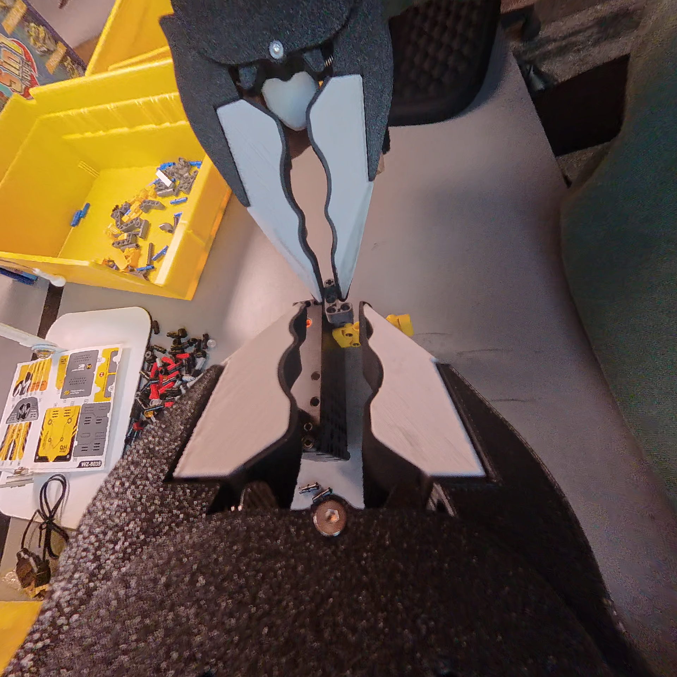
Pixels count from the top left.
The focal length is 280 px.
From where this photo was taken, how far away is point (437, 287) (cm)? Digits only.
23.8
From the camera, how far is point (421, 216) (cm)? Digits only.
26.1
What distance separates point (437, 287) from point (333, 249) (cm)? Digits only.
12.2
